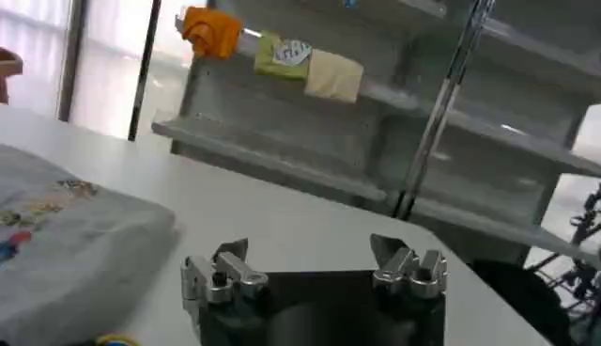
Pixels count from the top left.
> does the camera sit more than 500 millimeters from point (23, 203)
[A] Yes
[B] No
B
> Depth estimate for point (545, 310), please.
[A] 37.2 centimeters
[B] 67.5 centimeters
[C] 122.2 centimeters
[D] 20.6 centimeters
C
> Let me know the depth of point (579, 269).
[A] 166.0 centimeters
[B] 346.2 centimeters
A
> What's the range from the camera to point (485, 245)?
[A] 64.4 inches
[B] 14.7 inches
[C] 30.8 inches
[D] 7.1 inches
A
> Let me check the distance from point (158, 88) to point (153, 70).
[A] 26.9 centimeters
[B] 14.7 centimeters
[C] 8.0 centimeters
C
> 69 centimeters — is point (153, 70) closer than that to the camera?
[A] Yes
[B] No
B
